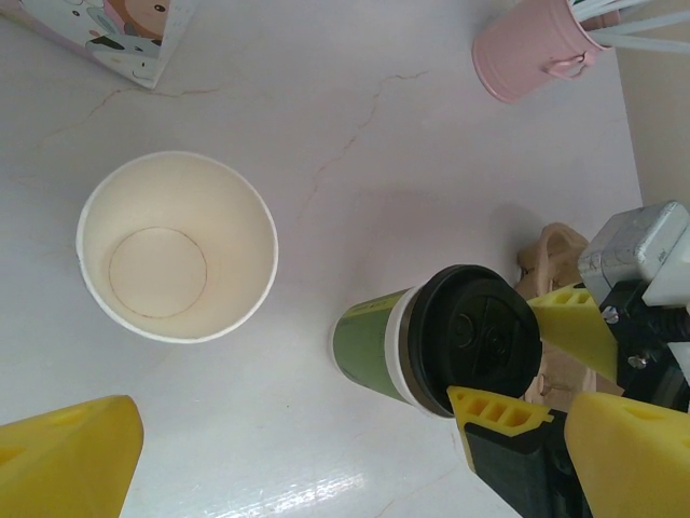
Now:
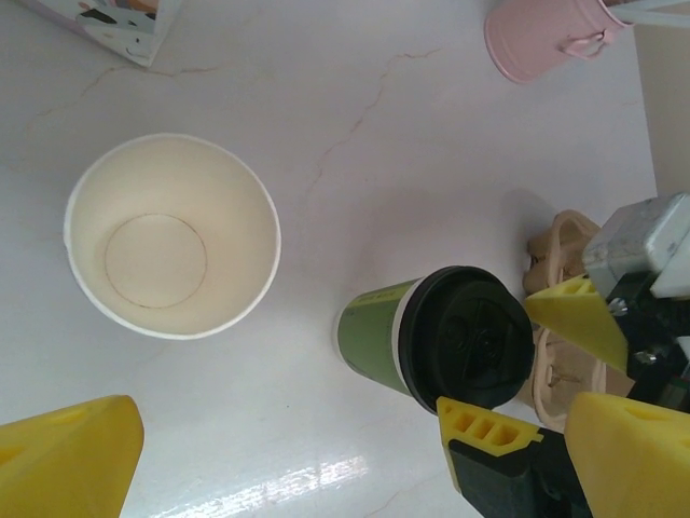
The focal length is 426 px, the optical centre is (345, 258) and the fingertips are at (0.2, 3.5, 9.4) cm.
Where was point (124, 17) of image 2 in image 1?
[131, 44]
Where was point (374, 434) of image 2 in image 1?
[369, 442]
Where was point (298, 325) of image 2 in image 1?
[294, 334]
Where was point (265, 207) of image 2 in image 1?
[264, 220]
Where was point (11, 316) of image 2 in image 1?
[18, 325]
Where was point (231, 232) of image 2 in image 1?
[230, 244]
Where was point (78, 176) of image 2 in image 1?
[89, 191]
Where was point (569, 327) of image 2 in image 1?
[561, 336]
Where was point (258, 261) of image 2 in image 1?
[256, 271]
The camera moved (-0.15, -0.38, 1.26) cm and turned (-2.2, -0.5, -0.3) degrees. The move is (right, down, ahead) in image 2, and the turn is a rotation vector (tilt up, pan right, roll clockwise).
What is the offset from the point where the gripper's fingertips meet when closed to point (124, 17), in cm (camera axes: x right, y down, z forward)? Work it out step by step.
In image 1: (131, 44)
Lens distortion: small
With the camera's turn undone = (131, 44) rotated by (2.2, 0.5, 0.3) degrees = (133, 23)
Disparity in x = 133 − 124 = 9 px, too small to triangulate
Estimated depth ≈ 23.6 cm
Right of the camera ≈ -12.4 cm
Down from the camera ≈ -13.5 cm
From the fingertips = (right, down, depth) − fingertips = (-12.4, -13.5, 23.6) − (0.2, 3.5, 9.4) = (-12.6, -17.0, 14.2) cm
Is that point where the fingertips would close? no
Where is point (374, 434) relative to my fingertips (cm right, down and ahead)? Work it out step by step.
In image 1: (369, 442)
Lens distortion: small, but the point shifts too little to triangulate reliably
Estimated depth ≈ 33.8 cm
Right of the camera = (x − centre x) × depth ÷ focal length = (374 − 345) × 33.8 ÷ 426 = 2.3 cm
Down from the camera = (y − centre y) × depth ÷ focal length = (434 − 258) × 33.8 ÷ 426 = 14.0 cm
From the fingertips = (right, down, depth) − fingertips = (2.3, 14.0, 33.8) − (0.2, 3.5, 9.4) = (2.1, 10.5, 24.4) cm
Is that point where the fingertips would close? no
